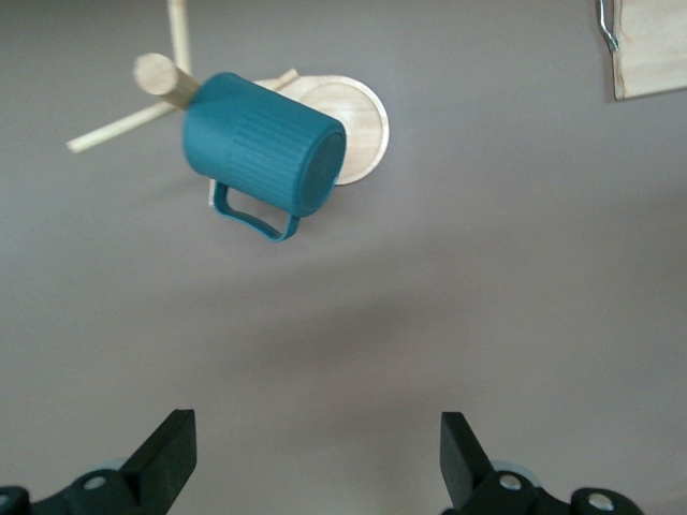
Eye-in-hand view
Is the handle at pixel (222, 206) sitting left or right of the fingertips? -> left
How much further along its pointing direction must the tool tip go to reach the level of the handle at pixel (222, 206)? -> ~0.258 m
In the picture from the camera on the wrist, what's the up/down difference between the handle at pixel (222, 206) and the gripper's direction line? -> 0.095 m up
